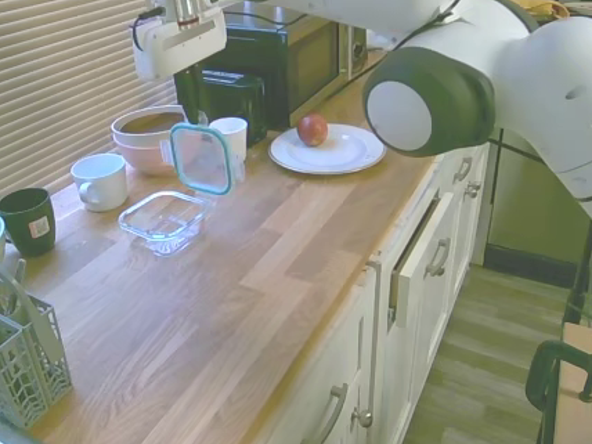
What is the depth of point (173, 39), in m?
0.812
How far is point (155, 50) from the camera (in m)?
0.778
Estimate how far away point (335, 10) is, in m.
0.569
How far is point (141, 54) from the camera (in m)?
0.777
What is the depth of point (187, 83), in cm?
86.3
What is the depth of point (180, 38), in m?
0.825
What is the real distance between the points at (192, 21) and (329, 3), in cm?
31.6
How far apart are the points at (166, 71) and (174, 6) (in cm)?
9.4
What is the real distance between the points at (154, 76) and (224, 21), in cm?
18.8
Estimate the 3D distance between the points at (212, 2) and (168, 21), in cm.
9.2
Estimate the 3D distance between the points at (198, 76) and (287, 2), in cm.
32.4
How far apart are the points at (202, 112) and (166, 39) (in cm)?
14.9
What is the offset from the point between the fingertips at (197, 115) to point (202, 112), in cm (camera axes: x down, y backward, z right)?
-0.4, 0.6, 1.0
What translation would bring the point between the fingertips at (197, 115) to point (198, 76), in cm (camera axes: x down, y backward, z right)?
-6.0, 2.8, 0.5
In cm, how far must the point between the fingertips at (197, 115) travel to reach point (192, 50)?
11.3
